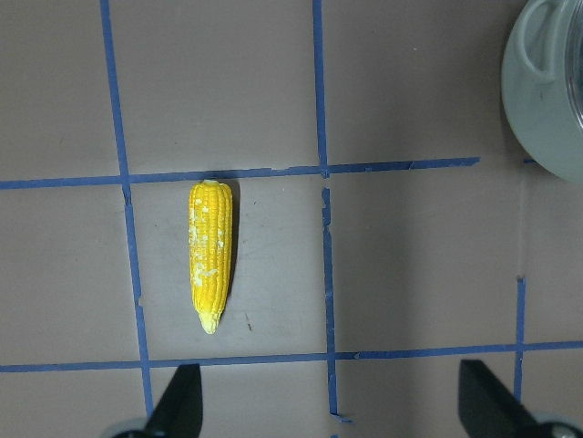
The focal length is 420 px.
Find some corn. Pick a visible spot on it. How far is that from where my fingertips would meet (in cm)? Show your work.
Where the fingertips would meet: at (326, 372), depth ≈ 16.0 cm
Corn: at (211, 198), depth ≈ 46.3 cm
Ahead = object depth - fingertip depth = 46.3 - 16.0 = 30.3 cm
Right of the fingertips ≈ -10.3 cm
Down from the fingertips ≈ -8.2 cm
Total distance = √(ahead² + right² + down²) = √(30.3² + (-10.3)² + (-8.2)²) = 33.0 cm
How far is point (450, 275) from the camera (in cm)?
51.9
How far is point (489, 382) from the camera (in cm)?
12.6
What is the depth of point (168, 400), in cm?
12.1
